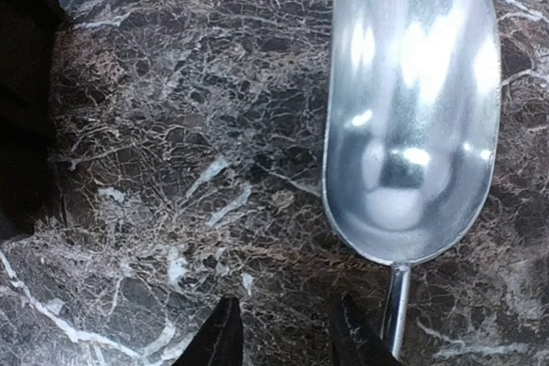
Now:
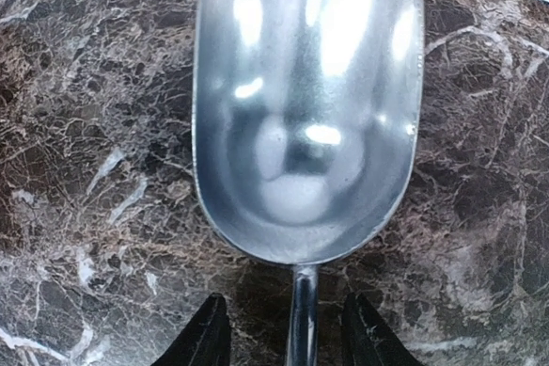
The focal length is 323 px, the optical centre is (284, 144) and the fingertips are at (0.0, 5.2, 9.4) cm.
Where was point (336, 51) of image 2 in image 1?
[426, 84]
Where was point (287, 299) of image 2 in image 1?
[374, 301]
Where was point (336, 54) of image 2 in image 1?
[426, 87]
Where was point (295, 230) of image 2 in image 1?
[390, 236]
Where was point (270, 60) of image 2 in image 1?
[374, 90]
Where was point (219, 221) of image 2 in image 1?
[337, 222]
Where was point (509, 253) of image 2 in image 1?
out of view
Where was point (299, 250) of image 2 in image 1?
[395, 252]
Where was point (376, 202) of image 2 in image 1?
[459, 214]
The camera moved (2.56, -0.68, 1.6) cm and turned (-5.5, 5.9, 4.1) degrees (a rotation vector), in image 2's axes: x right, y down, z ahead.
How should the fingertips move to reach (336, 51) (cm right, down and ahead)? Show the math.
Match in image 1: (426, 84)
Lens distortion: too large to triangulate
Depth ≈ 11.0 cm
Right of the camera = (x - centre x) × depth / focal length = (336 - 284) × 11.0 / 323 = 1.8 cm
Down from the camera = (y - centre y) × depth / focal length = (51 - 144) × 11.0 / 323 = -3.2 cm
Offset = (right, down, depth) - fingertips = (1.8, -3.2, 11.0) - (0.0, 5.2, 9.4) = (1.8, -8.4, 1.6) cm
Between the fingers? no
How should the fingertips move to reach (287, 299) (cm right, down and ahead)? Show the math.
Match in image 1: (374, 301)
Lens distortion: too large to triangulate
Depth ≈ 10.4 cm
Right of the camera ≈ 0.1 cm
Down from the camera ≈ 5.4 cm
Offset = (right, down, depth) - fingertips = (0.1, 5.4, 10.4) - (0.0, 5.2, 9.4) = (0.1, 0.2, 1.0) cm
Between the fingers? maybe
